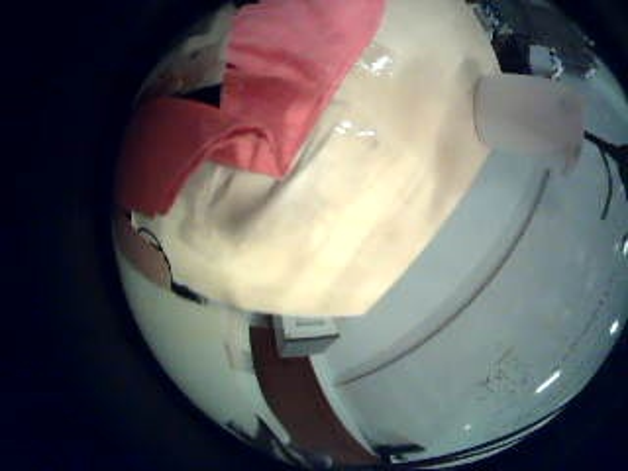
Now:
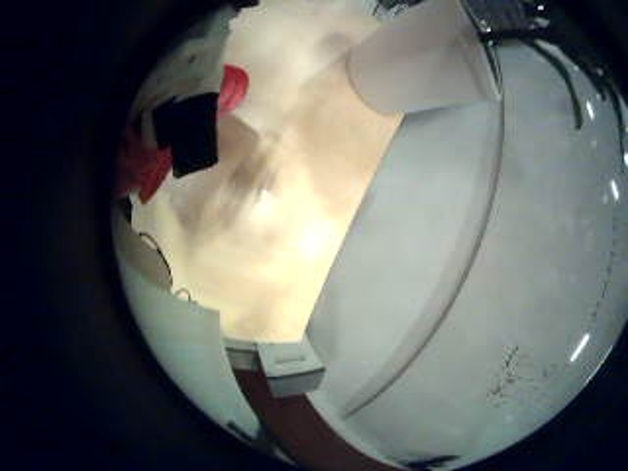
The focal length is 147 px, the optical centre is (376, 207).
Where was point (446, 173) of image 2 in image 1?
[495, 188]
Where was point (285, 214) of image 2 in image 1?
[408, 220]
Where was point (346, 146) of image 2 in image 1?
[458, 171]
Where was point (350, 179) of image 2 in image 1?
[451, 196]
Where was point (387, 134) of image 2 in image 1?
[480, 162]
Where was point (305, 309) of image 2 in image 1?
[381, 289]
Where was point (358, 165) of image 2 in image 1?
[458, 186]
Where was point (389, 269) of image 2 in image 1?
[424, 260]
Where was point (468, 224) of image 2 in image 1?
[502, 239]
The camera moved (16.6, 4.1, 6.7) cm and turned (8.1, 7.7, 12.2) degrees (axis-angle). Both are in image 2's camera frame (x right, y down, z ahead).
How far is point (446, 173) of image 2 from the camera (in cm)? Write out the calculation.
Same point in image 1: (495, 188)
Lens distortion: too large to triangulate
Depth by eye: about 66.2 cm
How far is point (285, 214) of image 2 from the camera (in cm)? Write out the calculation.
Same point in image 1: (408, 220)
Lens distortion: too large to triangulate
Depth by eye: about 19.9 cm
